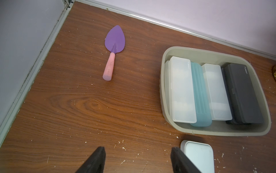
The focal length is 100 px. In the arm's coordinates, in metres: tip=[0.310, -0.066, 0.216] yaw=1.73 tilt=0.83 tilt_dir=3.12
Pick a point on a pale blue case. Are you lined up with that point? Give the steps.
Pale blue case: pixel (198, 157)
Spot straight below the gripper: (124, 134)
Error right in the picture ≈ 0.204 m
Error up in the picture ≈ -0.056 m
Picture right, in the arm's axes = (cos(yaw), sin(yaw)) = (cos(1.73), sin(1.73)) = (-0.159, 0.987)
Picture up, in the arm's axes = (-sin(yaw), cos(yaw)) = (-0.987, -0.159)
Move = error right × picture right + error up × picture up = 0.204 × (-0.159, 0.987) + (-0.056) × (-0.987, -0.159) = (0.023, 0.210) m
Target = tip + move = (0.310, -0.066) + (0.023, 0.210) = (0.333, 0.144) m
Distance to move = √(0.023² + 0.210²) = 0.211 m
Lined up (within 0.02 m)? 0.211 ≥ 0.02, so no
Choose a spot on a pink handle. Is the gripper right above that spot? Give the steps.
Pink handle: pixel (109, 68)
Spot straight below the gripper: (124, 134)
Error right in the picture ≈ -0.059 m
Error up in the picture ≈ 0.183 m
Picture right, in the arm's axes = (cos(yaw), sin(yaw)) = (cos(1.73), sin(1.73)) = (-0.159, 0.987)
Picture up, in the arm's axes = (-sin(yaw), cos(yaw)) = (-0.987, -0.159)
Move = error right × picture right + error up × picture up = -0.059 × (-0.159, 0.987) + 0.183 × (-0.987, -0.159) = (-0.171, -0.087) m
Target = tip + move = (0.310, -0.066) + (-0.171, -0.087) = (0.139, -0.153) m
Distance to move = √((-0.171)² + (-0.087)²) = 0.192 m
Lined up (within 0.02 m)? 0.192 ≥ 0.02, so no
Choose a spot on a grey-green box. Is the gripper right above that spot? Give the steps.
Grey-green box: pixel (162, 84)
Spot straight below the gripper: (124, 134)
Error right in the picture ≈ 0.100 m
Error up in the picture ≈ 0.131 m
Picture right, in the arm's axes = (cos(yaw), sin(yaw)) = (cos(1.73), sin(1.73)) = (-0.159, 0.987)
Picture up, in the arm's axes = (-sin(yaw), cos(yaw)) = (-0.987, -0.159)
Move = error right × picture right + error up × picture up = 0.100 × (-0.159, 0.987) + 0.131 × (-0.987, -0.159) = (-0.145, 0.078) m
Target = tip + move = (0.310, -0.066) + (-0.145, 0.078) = (0.165, 0.012) m
Distance to move = √((-0.145)² + 0.078²) = 0.165 m
Lined up (within 0.02 m)? 0.165 ≥ 0.02, so no
